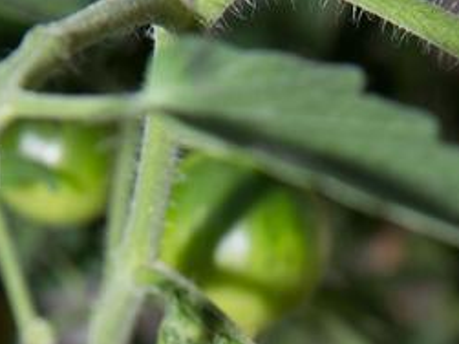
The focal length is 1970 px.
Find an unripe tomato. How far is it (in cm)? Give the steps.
Position in the image: (244, 240)
Edge pixels: (180, 174), (304, 299)
Span in pixels = sqrt((304 - 180)^2 + (299 - 174)^2) = 176 px
Physical span: about 4.2 cm
Distance = focal length * physical span / span in pixels = 1970 * 4.2 / 176 = 47.0 cm
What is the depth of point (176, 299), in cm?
38.4
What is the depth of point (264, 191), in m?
0.482
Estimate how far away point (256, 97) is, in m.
0.361
